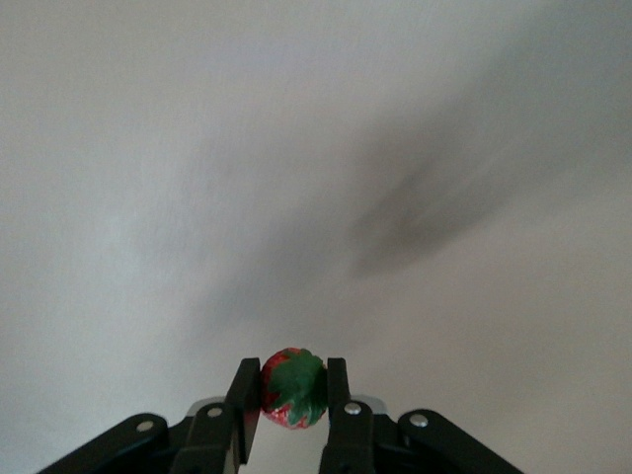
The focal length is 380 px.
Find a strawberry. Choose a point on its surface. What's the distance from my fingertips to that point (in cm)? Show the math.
Where the fingertips would meet: at (293, 377), depth ≈ 16.4 cm
Strawberry: at (292, 374), depth ≈ 14.7 cm
Ahead = object depth - fingertip depth = 14.7 - 16.4 = -1.7 cm
Right of the fingertips ≈ 0.1 cm
Down from the fingertips ≈ -0.7 cm
Distance = √(ahead² + right² + down²) = √((-1.7)² + 0.1² + (-0.7)²) = 1.8 cm
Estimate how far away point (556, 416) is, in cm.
25.8
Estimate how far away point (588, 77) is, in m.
0.168
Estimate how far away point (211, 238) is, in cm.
22.4
